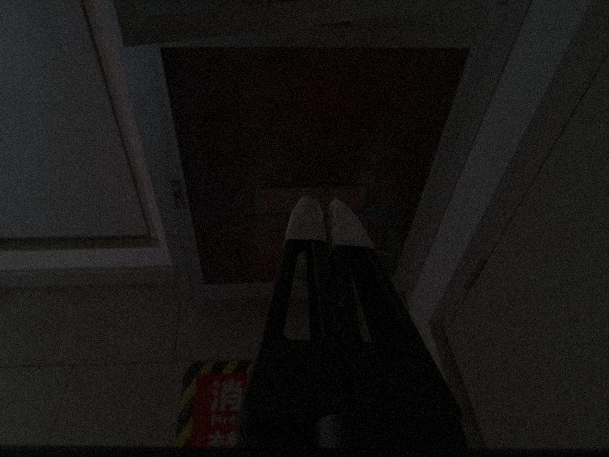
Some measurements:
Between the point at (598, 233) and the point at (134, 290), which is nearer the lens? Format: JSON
{"answer": "point at (598, 233)"}
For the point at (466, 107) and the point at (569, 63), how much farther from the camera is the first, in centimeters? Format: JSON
{"answer_cm": 21.0}
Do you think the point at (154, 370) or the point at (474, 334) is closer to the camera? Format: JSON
{"answer": "point at (474, 334)"}
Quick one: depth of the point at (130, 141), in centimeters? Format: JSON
{"answer_cm": 107.3}
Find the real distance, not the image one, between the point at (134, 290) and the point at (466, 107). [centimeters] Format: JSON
{"answer_cm": 118.6}
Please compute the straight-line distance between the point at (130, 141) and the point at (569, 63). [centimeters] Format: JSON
{"answer_cm": 97.1}
